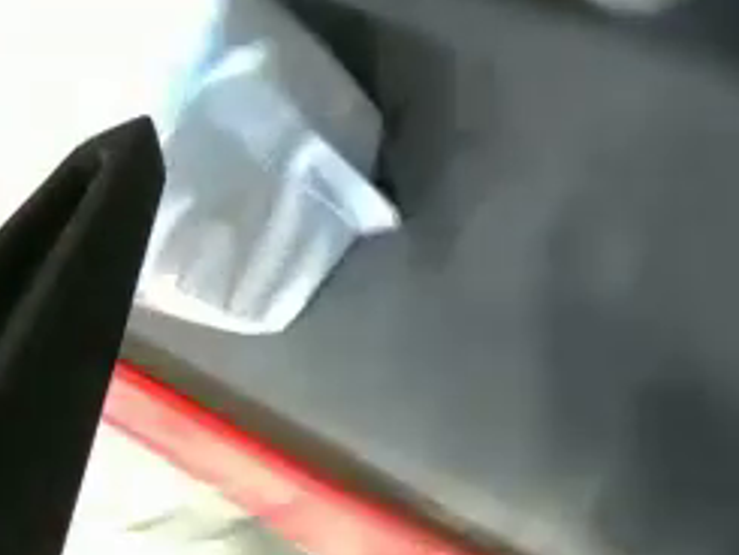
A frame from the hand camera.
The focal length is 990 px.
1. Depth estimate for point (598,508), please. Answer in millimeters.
About 241 millimeters from the camera.
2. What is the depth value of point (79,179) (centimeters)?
11.1 centimeters, roughly.
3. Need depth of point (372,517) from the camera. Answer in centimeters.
26.3 centimeters.
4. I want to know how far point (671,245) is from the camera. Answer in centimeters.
Depth: 25.4 centimeters.
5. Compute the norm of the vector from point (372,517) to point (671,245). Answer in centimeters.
roughly 10.5 centimeters
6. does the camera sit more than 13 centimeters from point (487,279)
yes
